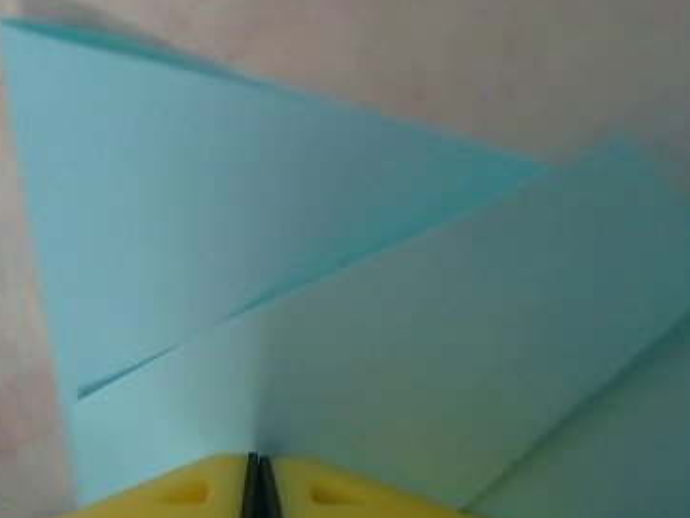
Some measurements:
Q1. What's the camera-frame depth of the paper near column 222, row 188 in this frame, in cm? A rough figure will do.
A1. 8 cm

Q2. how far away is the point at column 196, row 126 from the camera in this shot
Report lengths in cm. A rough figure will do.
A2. 8 cm

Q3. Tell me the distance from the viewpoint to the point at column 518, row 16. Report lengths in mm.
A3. 54 mm

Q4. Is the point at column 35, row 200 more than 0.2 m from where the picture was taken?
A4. nope

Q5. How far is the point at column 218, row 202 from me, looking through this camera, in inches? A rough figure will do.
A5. 3 in

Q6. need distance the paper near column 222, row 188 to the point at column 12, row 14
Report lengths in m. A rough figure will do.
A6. 0.04 m

